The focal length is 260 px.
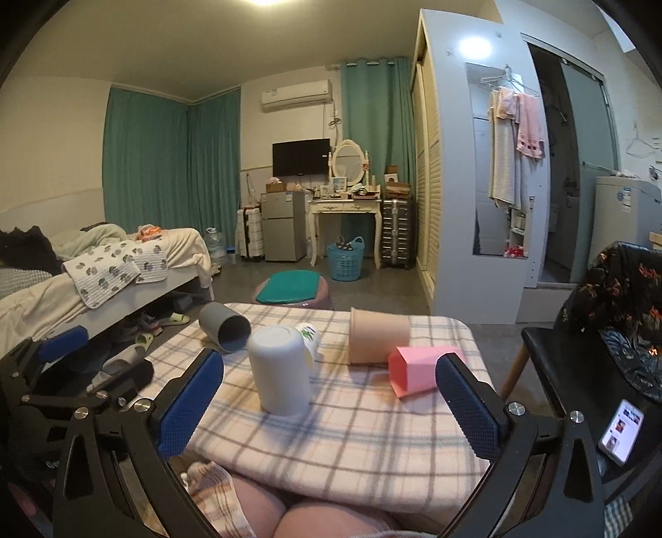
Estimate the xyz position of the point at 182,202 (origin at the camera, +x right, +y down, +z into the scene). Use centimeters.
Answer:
(-222.0, -113.4, 324.6)

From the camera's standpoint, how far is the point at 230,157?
3.106 meters

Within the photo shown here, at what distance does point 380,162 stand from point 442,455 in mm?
2879

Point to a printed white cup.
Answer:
(308, 333)

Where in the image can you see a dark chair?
(579, 372)

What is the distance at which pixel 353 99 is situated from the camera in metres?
2.455

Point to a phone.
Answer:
(622, 430)

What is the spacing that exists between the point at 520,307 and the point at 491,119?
1.173m

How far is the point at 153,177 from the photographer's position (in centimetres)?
263.2

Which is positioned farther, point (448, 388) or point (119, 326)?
point (119, 326)

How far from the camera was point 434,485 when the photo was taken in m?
0.171

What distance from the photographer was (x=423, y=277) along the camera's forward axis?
6.696ft

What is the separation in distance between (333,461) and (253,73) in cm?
384.5

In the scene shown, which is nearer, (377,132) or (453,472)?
(453,472)

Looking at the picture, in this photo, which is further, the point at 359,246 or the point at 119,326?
the point at 359,246

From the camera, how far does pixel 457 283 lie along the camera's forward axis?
1.365 m

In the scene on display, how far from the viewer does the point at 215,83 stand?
2.578m

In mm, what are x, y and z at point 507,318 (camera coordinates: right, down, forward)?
(1135, 256, 1346)

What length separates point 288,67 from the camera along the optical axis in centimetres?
241.8

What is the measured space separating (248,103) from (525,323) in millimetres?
3937
